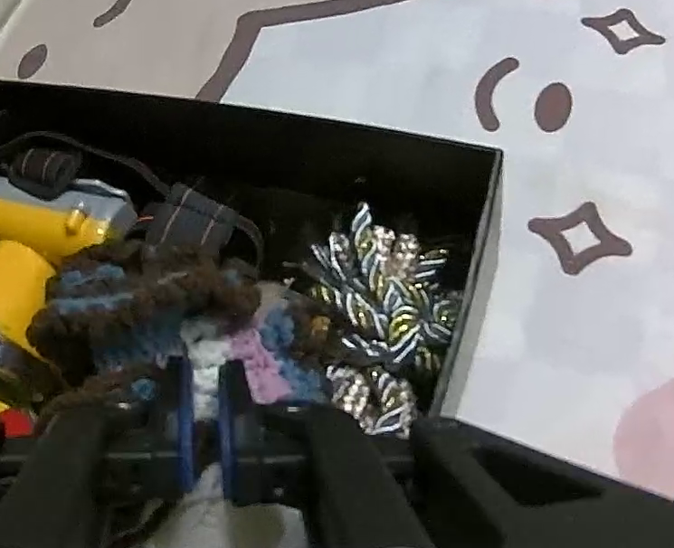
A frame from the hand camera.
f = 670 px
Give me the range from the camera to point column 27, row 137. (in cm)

The depth is 21.5 cm.

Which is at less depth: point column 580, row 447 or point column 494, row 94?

Point column 580, row 447 is nearer the lens.

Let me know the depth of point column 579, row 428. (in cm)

I'd estimate 20.2 cm.

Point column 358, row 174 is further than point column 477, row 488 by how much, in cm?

by 12.2 cm

